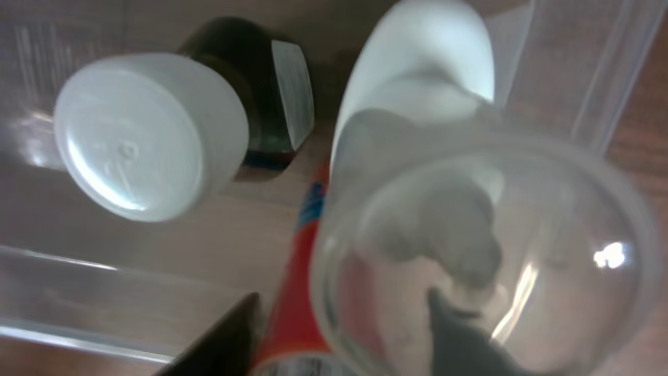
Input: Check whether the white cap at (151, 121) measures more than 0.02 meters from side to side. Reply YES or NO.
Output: YES
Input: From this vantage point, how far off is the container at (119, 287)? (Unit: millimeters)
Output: 220 millimeters
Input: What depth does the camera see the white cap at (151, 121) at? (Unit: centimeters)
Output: 5.6 centimeters
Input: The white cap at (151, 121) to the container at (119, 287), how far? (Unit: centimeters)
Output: 21.1 centimeters
